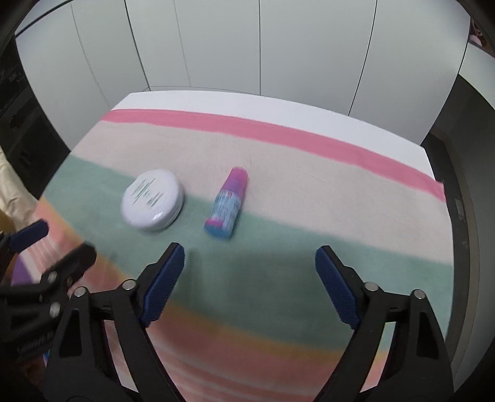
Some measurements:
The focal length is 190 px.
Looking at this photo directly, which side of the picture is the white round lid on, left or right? Left
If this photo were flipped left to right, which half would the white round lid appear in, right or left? Right
